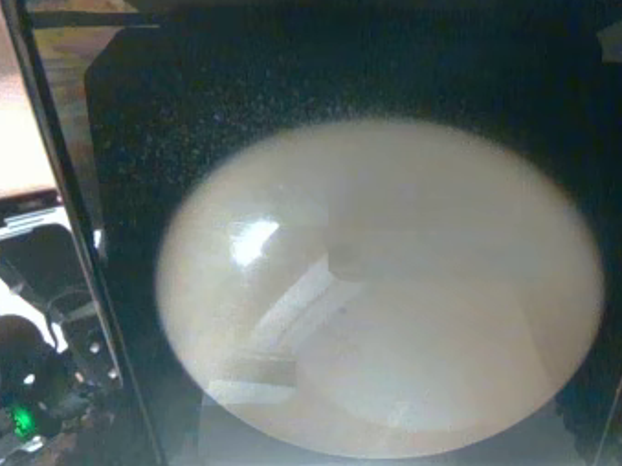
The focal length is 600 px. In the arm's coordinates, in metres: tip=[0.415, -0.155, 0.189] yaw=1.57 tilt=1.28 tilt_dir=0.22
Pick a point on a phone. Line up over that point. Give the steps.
Phone: pixel (388, 257)
Where the gripper would land: (381, 431)
Error right in the image ≈ 0.018 m
Error up in the image ≈ 0.021 m
Image right, in the arm's axes = (cos(yaw), sin(yaw)) = (cos(1.57), sin(1.57)) = (0.001, 1.000)
Image up, in the arm's axes = (-sin(yaw), cos(yaw)) = (-1.000, 0.001)
Move = error right * image right + error up * image up = 0.018 * (0.001, 1.000) + 0.021 * (-1.000, 0.001) = (-0.021, 0.018) m
Goal = tip + move = (0.415, -0.155) + (-0.021, 0.018) = (0.394, -0.137) m
Distance to move = sqrt((-0.021)^2 + 0.018^2) = 0.028 m
Lined up before the move (within 0.02 m)? 0.028 >= 0.02, so no
